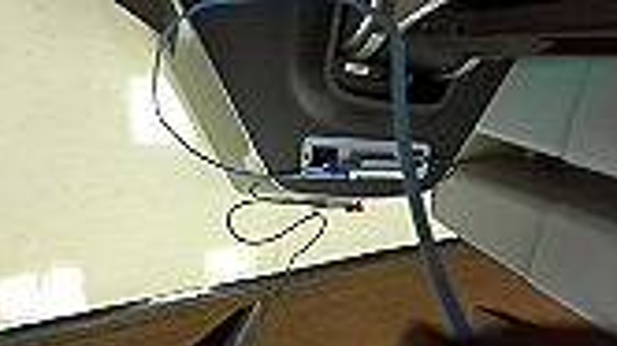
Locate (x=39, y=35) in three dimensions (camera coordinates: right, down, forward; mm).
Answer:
(-439, -224, 549)

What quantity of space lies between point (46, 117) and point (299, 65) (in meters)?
0.488

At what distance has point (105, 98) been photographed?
61.7 centimetres

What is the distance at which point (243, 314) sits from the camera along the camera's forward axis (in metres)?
0.123

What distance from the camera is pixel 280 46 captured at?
38.5 cm

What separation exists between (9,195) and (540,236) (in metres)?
1.113

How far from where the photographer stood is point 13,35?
21.11 inches

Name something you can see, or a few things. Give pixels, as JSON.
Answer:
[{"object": "blue cable", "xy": [418, 213]}]

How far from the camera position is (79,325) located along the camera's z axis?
69.9 cm

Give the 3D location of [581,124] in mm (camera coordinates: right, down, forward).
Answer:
(583, -103, 719)

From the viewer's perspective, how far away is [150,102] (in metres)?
0.649

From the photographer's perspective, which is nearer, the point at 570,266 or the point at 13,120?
the point at 13,120

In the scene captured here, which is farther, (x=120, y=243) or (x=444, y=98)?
(x=120, y=243)

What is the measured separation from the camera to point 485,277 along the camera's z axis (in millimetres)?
1382

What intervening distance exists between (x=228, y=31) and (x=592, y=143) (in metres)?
0.768

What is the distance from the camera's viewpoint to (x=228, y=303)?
862mm

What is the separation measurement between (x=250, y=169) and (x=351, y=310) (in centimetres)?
80.0

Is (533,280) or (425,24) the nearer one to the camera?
(425,24)
